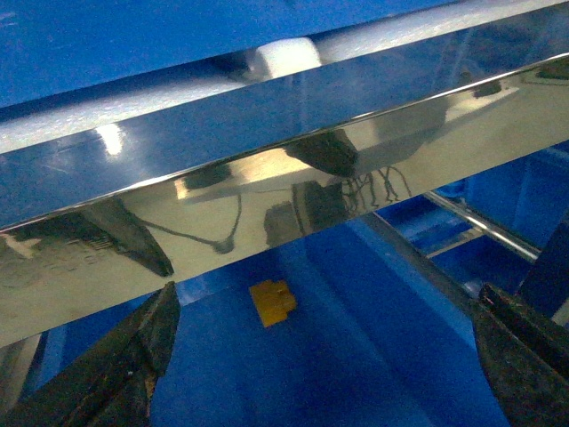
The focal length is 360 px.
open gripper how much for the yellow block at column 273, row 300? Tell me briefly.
Close to 6.1cm.
